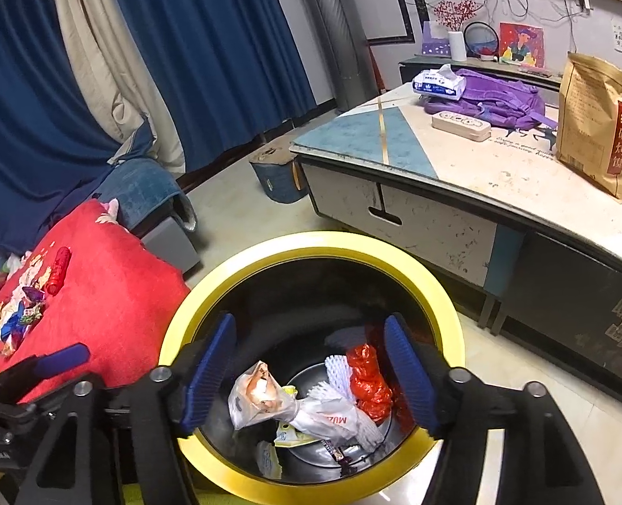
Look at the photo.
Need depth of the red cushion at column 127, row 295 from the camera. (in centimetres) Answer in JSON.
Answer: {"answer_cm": 25.8}
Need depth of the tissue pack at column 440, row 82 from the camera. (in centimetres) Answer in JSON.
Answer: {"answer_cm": 66.6}
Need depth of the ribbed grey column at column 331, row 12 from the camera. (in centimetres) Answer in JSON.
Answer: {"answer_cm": 153.0}
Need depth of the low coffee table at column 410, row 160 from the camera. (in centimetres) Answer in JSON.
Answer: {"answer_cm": 56.0}
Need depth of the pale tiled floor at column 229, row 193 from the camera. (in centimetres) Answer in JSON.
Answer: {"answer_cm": 169.9}
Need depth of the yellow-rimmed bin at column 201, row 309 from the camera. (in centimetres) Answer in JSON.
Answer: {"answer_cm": 28.2}
